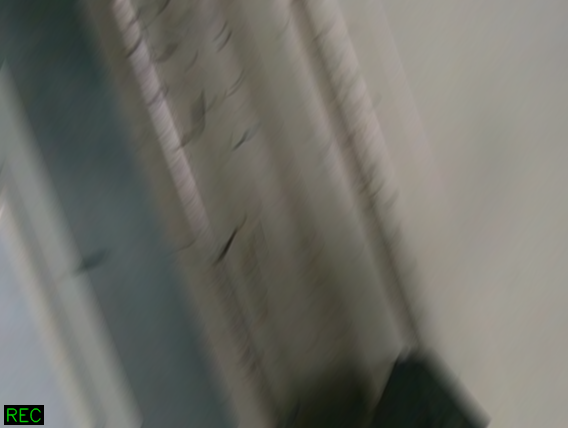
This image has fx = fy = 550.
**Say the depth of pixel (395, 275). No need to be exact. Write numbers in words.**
nine centimetres

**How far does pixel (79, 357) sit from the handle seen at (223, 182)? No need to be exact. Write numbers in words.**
fifteen centimetres

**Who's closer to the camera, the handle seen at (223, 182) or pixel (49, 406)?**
the handle seen at (223, 182)

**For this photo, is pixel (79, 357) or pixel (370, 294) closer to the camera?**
pixel (370, 294)

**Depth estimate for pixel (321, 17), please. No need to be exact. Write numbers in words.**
nine centimetres

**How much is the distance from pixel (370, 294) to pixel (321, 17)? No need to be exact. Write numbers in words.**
five centimetres

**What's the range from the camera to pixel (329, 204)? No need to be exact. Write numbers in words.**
ten centimetres

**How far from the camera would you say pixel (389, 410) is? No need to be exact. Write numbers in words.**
eight centimetres

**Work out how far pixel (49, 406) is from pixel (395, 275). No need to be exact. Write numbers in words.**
twenty-one centimetres

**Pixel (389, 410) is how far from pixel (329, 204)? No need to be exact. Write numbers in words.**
four centimetres

